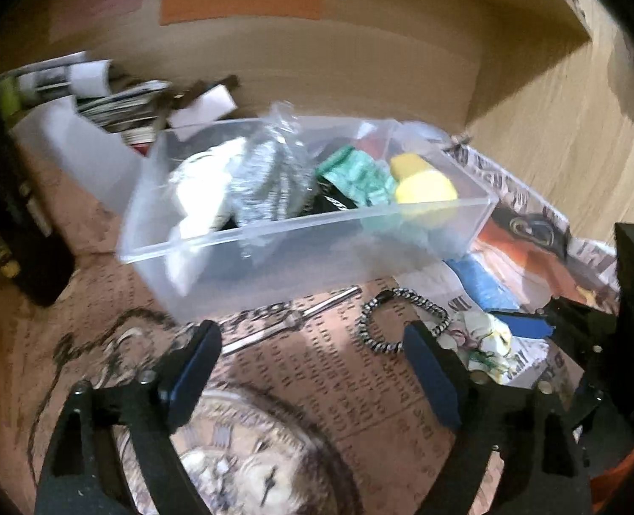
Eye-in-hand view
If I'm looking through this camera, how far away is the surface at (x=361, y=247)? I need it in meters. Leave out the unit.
0.156
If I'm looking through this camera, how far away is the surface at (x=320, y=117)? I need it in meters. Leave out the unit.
0.236
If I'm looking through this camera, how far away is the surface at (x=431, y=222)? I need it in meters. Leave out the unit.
0.162
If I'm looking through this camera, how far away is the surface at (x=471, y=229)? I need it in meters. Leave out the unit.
0.196
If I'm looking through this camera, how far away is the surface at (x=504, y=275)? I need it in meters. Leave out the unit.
0.216
